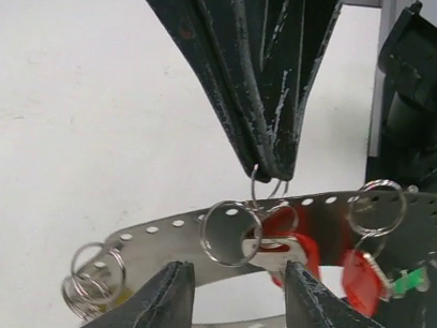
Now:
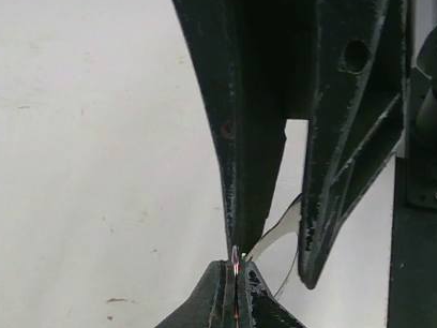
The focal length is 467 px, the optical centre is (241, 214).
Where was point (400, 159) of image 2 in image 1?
[372, 158]
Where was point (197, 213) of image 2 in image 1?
[174, 212]
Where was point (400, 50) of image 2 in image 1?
moved
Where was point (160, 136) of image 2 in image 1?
[143, 141]
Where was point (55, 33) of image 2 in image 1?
[50, 49]
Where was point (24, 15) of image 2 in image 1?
[23, 34]
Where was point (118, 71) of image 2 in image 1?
[107, 82]
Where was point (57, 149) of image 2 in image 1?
[47, 155]
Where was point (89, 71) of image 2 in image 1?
[80, 83]
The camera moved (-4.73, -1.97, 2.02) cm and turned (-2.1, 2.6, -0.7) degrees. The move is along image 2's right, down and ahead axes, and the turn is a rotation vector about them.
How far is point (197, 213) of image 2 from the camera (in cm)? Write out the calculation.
In image 1: (174, 212)
Lens distortion: small
Corrected for the turn = (174, 212) rotated by (2.1, -2.6, 0.7) degrees = (152, 194)
Parallax in x = 152 - 197 = -45 px
Pixels from centre = 152 - 241 = -89 px
Depth = (focal length * move right - pixels from centre * move ahead) / parallax = (467 * (-4.73) - (-89) * 2.02) / (-45) = (-2208.91 - (-179.78)) / (-45) = -2029.13 / (-45) = 45.1 cm
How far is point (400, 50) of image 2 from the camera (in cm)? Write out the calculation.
In image 1: it moved, so can't triangulate
Estimated depth ~ 14.9 cm
